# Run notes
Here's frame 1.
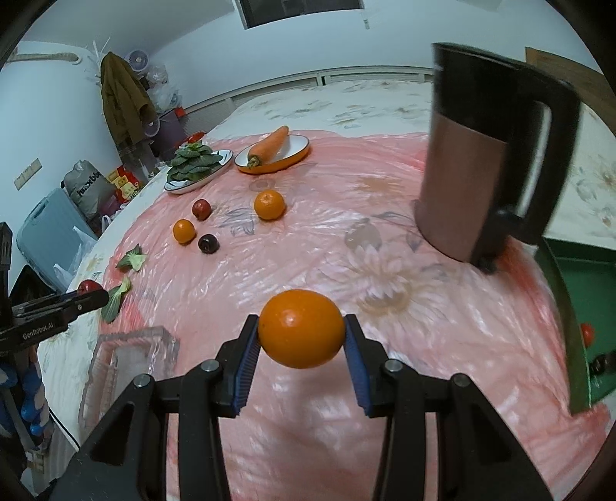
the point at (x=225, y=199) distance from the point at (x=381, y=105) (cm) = 65.3
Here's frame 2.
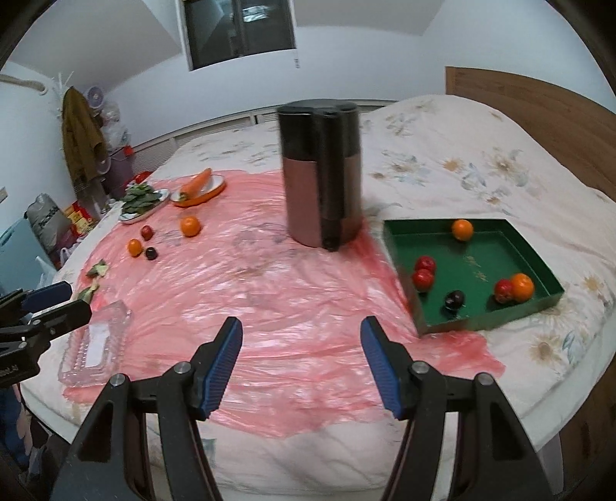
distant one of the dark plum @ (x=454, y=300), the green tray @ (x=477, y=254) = green tray
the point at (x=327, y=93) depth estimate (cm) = 165.1
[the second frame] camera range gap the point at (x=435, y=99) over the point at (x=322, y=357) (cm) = 59.3
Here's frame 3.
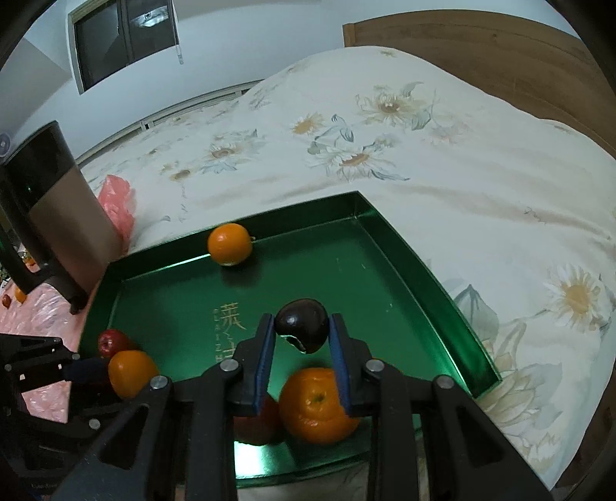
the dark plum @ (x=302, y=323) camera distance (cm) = 10.9
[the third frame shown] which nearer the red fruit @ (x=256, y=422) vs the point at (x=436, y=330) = red fruit @ (x=256, y=422)
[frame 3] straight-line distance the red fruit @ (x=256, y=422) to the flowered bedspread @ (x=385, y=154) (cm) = 37.4
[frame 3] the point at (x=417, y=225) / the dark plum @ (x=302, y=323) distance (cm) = 17.6
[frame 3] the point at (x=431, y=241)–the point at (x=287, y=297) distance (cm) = 14.5
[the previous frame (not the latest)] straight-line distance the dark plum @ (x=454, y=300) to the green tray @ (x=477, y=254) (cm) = 15.8
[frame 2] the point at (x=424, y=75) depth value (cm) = 142.0
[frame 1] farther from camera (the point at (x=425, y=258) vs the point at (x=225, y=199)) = point at (x=225, y=199)
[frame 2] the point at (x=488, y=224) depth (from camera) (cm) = 37.3
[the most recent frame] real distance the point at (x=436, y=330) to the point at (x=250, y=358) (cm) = 13.5
